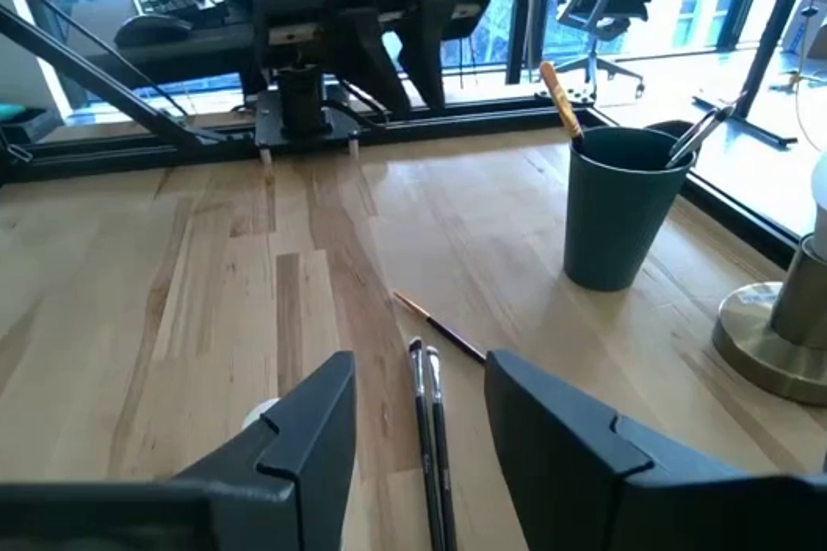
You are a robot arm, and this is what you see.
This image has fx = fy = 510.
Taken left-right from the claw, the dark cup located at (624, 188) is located 15cm right.
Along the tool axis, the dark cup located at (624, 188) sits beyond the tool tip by 24cm.
